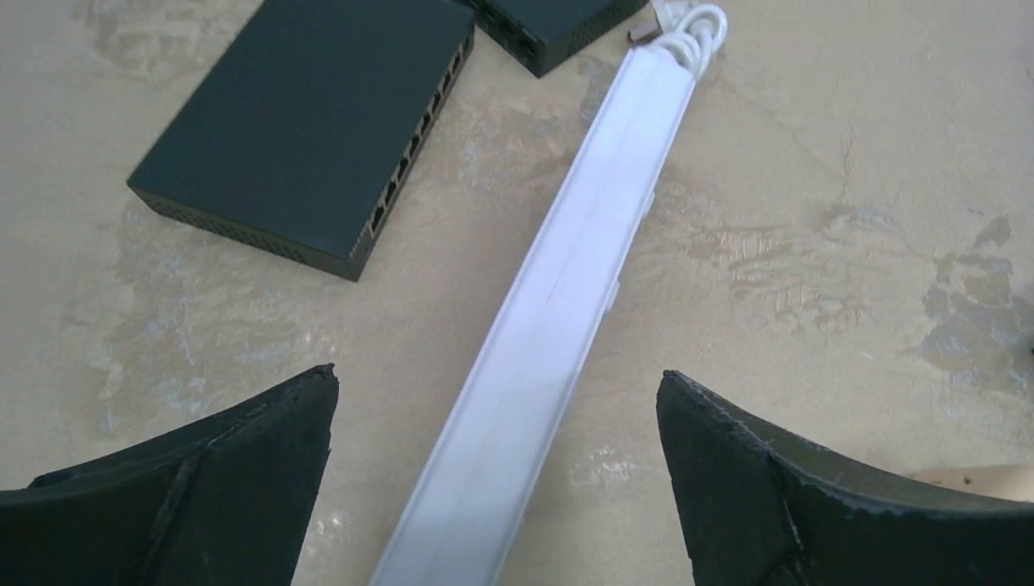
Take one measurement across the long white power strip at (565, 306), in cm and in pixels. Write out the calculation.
Actual span ~ 2.9 cm
Endpoints: (514, 282), (600, 323)
Span in the image = sqrt((600 - 514)**2 + (323 - 282)**2) = 95 px
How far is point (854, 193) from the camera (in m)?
0.29
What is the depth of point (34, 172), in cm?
23.9
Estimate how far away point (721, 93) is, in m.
0.31
